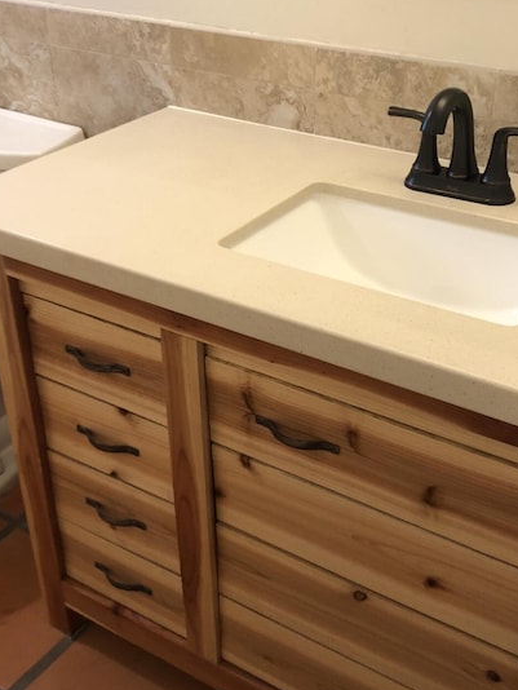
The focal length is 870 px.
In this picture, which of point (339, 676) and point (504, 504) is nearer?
point (504, 504)

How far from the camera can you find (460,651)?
3.58 ft

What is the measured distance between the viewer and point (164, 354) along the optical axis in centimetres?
114

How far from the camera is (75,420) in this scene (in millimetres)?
1349

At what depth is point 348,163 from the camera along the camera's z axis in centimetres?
138

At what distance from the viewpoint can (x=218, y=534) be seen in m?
1.27

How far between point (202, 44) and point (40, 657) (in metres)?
1.16

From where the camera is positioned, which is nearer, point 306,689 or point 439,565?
point 439,565

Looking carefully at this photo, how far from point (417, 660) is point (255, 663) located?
32 centimetres

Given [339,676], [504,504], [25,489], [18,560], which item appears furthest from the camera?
[18,560]

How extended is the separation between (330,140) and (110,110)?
49 centimetres

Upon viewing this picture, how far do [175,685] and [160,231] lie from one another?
0.87 m

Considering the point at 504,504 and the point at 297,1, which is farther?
the point at 297,1

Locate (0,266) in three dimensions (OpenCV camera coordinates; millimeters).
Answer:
(-370, -112, 1246)

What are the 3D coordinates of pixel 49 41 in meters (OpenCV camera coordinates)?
(-0.42, -0.60, 1.71)

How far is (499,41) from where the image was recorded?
1.26 metres

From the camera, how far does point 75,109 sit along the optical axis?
175 cm

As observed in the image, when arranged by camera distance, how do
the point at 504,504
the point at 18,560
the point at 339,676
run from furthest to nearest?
the point at 18,560, the point at 339,676, the point at 504,504

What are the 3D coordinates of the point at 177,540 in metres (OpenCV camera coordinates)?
(-0.12, 0.30, 1.33)

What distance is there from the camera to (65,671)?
1603 mm

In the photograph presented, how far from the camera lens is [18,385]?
136 cm

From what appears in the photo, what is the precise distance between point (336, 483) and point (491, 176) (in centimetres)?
50

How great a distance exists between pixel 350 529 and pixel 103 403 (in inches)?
16.4
